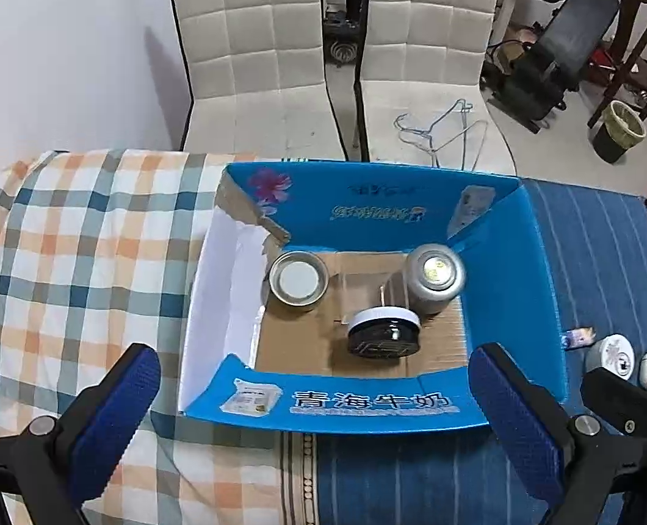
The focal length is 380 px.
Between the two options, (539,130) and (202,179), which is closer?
(202,179)

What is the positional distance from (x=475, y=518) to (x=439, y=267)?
0.293m

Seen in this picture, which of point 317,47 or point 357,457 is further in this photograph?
point 317,47

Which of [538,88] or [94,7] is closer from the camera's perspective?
[94,7]

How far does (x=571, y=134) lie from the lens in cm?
157.8

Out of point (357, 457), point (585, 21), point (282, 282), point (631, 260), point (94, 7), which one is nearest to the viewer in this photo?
point (357, 457)

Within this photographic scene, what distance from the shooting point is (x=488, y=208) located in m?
0.400

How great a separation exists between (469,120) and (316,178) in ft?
2.589

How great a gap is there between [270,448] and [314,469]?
0.051 metres

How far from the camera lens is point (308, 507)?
0.330m

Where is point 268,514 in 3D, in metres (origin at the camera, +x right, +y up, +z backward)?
(-0.054, -0.264, -0.325)

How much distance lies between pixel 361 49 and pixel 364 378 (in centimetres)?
90.9

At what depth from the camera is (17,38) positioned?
0.398 m

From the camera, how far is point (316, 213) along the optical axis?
416 mm

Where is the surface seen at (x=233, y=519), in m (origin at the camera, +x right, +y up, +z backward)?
(-0.090, -0.272, -0.320)

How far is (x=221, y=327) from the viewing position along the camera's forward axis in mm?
365

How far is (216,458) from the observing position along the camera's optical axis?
1.139 feet

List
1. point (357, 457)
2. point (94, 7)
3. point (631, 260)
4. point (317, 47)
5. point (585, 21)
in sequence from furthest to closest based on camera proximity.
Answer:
point (585, 21) > point (317, 47) > point (94, 7) > point (631, 260) > point (357, 457)

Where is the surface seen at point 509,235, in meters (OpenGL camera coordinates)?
(0.204, 0.027, -0.377)

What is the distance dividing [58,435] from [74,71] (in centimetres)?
84.7

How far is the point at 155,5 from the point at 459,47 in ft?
3.069

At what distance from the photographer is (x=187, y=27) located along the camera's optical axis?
2.614ft

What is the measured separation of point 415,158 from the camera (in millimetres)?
889
